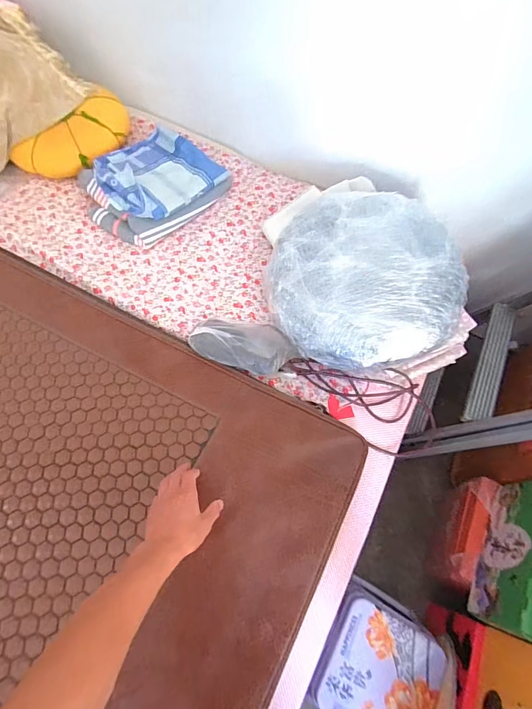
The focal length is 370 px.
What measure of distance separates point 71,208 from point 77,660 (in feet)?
3.524

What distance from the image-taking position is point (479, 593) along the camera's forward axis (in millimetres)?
872

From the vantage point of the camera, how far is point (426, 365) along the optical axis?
889 millimetres

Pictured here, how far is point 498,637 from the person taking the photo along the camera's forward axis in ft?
2.618

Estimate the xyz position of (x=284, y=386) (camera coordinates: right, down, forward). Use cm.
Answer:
(4.4, 7.4, 84.8)

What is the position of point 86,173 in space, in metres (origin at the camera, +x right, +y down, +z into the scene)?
(-0.525, -0.530, 1.068)

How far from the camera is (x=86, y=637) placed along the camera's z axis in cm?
34.8

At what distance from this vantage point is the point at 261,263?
99.8cm

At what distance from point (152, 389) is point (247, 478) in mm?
273

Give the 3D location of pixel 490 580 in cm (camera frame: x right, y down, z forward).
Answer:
(52.0, 52.3, 84.6)

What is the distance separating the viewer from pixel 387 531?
1239 millimetres

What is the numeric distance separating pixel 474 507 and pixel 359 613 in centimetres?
43.3

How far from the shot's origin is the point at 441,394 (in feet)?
4.865

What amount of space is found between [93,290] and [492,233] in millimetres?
1372

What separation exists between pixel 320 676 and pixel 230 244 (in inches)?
42.10

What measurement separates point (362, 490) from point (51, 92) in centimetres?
132.5

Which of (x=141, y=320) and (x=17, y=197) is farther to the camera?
(x=17, y=197)

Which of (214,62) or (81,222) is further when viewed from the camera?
(214,62)

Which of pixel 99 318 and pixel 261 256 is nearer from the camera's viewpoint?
pixel 99 318

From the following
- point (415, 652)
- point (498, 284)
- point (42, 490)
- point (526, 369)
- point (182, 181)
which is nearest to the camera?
point (42, 490)

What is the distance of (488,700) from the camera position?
2.498 feet

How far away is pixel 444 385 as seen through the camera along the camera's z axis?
1458 millimetres

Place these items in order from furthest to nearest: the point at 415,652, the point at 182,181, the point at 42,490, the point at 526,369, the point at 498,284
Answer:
the point at 498,284 → the point at 526,369 → the point at 182,181 → the point at 415,652 → the point at 42,490
